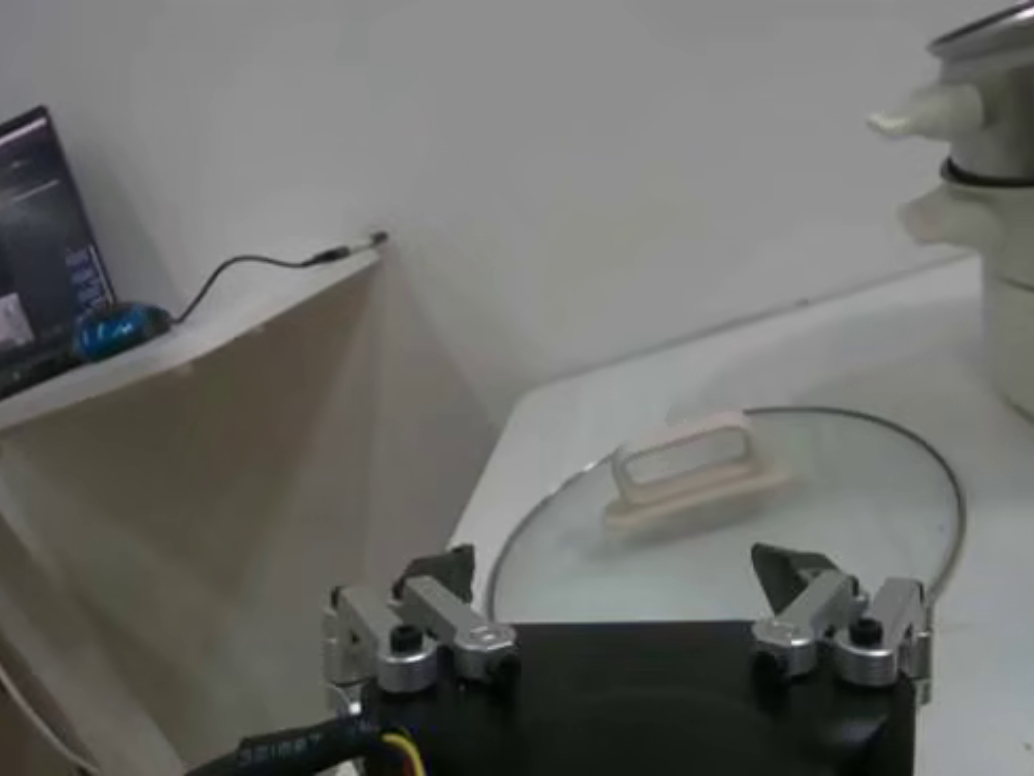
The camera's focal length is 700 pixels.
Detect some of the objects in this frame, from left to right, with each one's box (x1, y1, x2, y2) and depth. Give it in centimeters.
- blue black device: [74, 304, 173, 361]; 54.8 cm
- glass pot lid: [483, 407, 964, 622]; 44.0 cm

